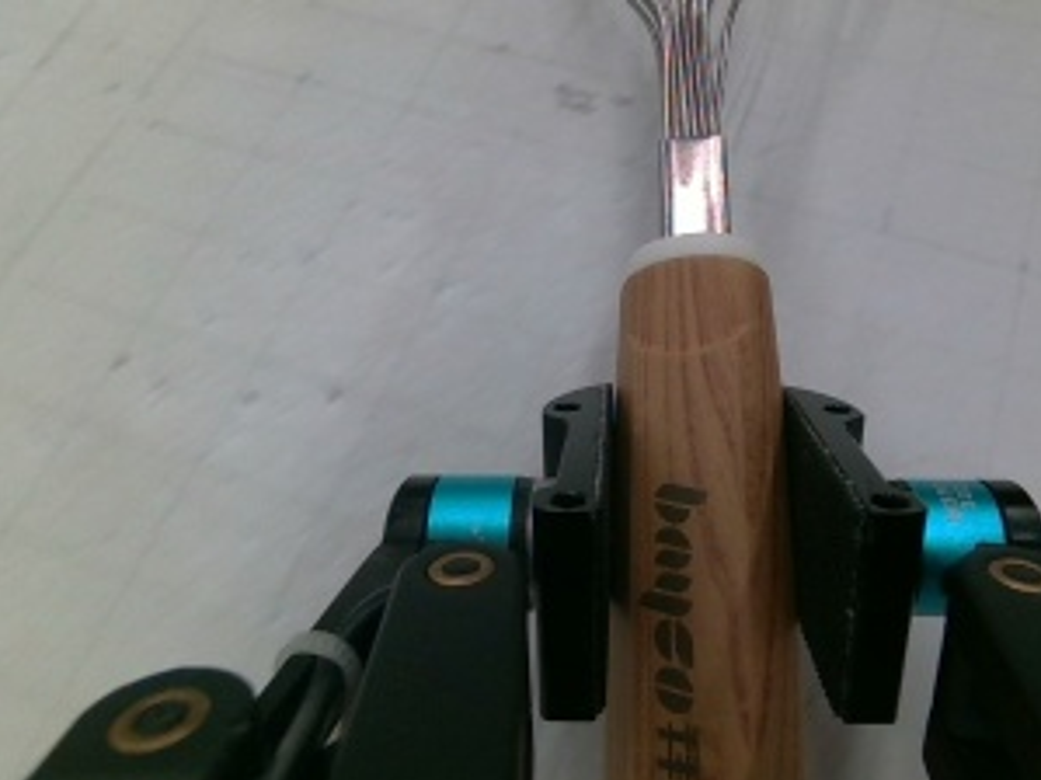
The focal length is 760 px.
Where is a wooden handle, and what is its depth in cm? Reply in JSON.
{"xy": [701, 677], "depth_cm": 7.4}
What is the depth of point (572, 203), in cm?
14.0
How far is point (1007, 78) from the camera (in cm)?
14.8
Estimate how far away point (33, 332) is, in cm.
13.4
